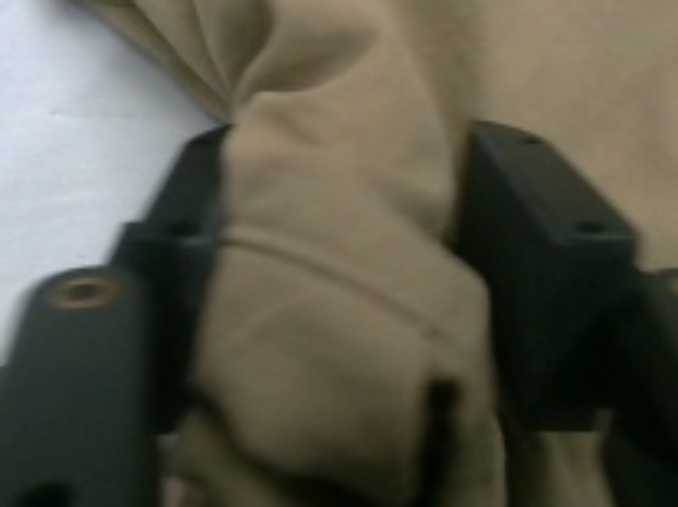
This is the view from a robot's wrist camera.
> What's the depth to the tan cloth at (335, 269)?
Approximately 0.081 meters.
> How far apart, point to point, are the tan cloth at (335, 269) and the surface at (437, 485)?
Approximately 0.027 meters.
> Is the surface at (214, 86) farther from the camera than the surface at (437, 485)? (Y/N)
Y.
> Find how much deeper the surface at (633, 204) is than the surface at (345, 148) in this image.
Approximately 0.045 meters.
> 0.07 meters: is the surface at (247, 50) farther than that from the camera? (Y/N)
Y.
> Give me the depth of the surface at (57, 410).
Approximately 0.061 meters.
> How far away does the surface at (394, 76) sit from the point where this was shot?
Approximately 0.100 meters.
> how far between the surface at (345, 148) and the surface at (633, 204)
Approximately 0.072 meters.
